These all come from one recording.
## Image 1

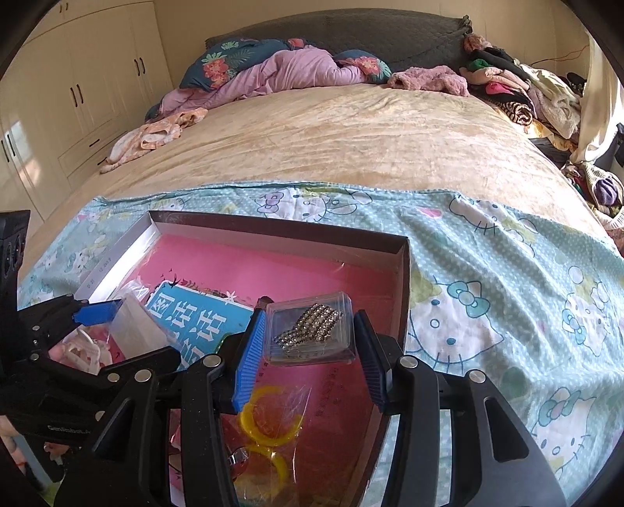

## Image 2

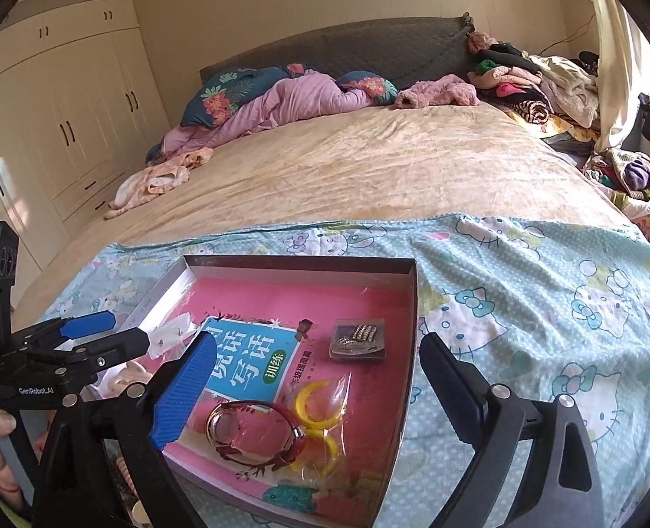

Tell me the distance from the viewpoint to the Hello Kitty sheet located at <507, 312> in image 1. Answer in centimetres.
13.8 cm

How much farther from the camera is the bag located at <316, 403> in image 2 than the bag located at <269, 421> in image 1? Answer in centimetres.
6.1 cm

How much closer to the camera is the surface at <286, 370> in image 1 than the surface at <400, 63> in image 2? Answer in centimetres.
119.9 cm

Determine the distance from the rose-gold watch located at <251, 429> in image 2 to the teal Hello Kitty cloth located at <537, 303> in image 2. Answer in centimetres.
27.8 cm

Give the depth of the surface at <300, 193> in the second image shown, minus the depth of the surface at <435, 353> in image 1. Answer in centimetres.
35.3 cm

